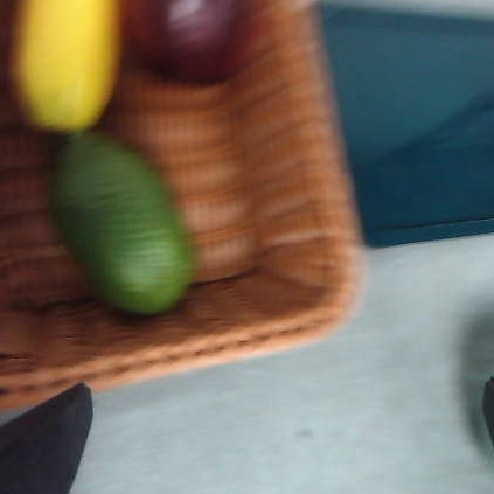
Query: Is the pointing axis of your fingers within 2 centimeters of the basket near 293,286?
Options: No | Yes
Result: No
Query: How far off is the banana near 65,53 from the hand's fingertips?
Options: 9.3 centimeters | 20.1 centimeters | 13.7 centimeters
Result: 20.1 centimeters
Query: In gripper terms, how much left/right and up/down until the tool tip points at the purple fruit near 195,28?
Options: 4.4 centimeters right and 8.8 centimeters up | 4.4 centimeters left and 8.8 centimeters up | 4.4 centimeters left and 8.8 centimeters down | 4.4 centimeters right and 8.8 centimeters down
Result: 4.4 centimeters left and 8.8 centimeters up
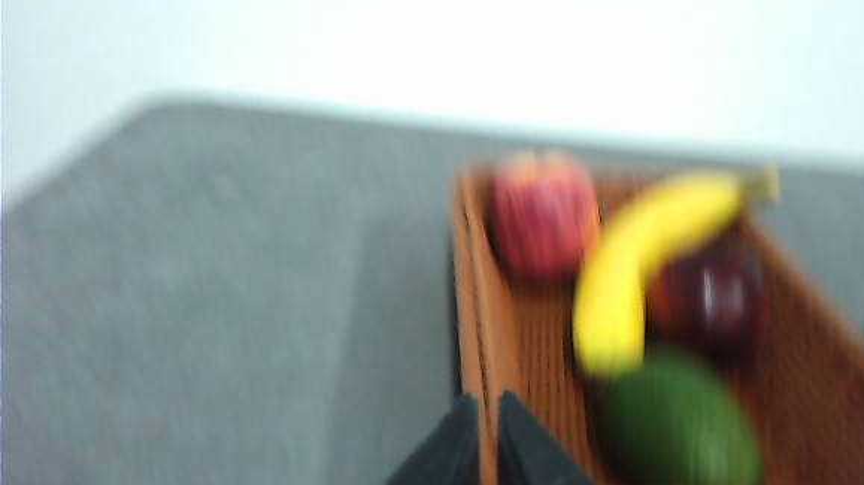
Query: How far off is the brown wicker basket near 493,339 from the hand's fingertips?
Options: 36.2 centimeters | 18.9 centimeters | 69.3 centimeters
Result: 18.9 centimeters
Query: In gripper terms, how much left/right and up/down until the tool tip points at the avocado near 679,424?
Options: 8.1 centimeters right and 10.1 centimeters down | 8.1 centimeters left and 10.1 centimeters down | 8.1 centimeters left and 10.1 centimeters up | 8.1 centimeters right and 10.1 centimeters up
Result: 8.1 centimeters right and 10.1 centimeters down
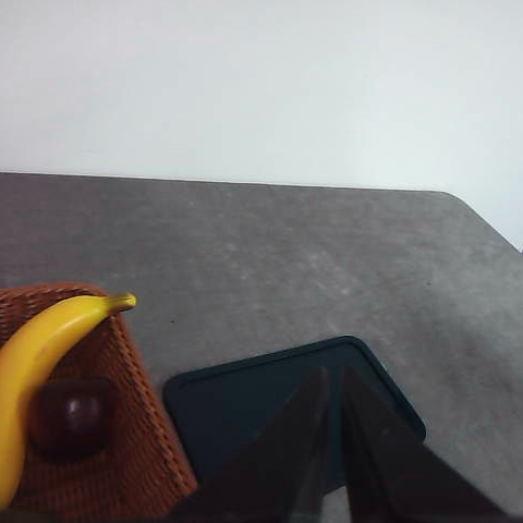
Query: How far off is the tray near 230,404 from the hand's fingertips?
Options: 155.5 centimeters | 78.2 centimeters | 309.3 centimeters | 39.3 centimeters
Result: 39.3 centimeters
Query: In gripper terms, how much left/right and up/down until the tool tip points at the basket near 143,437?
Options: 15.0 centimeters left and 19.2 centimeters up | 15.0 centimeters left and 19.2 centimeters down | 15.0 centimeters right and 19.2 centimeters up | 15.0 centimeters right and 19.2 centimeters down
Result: 15.0 centimeters left and 19.2 centimeters down
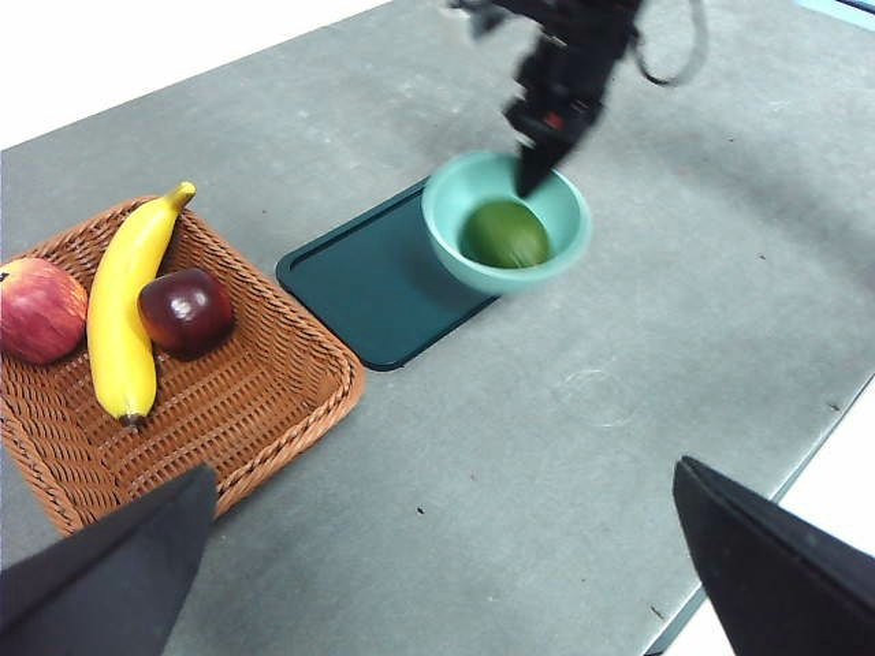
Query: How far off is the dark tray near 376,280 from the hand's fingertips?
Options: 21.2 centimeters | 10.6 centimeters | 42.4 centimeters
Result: 42.4 centimeters
